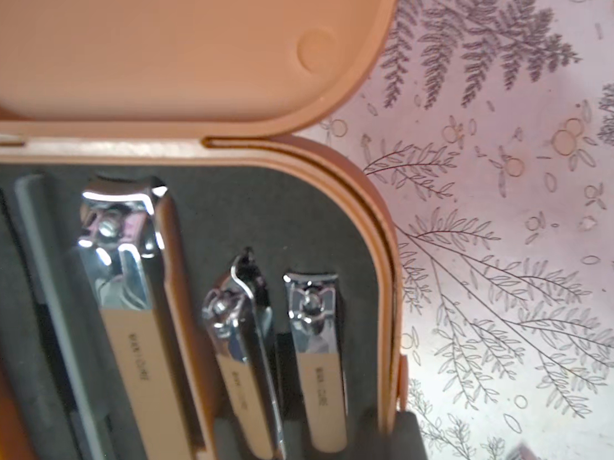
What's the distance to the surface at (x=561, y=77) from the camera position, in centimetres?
15.0
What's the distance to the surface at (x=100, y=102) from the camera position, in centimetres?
9.3
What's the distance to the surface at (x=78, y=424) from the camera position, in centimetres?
11.7
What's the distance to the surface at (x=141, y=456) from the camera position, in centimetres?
11.9
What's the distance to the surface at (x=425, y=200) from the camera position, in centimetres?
17.6
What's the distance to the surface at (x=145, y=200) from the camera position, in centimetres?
9.1
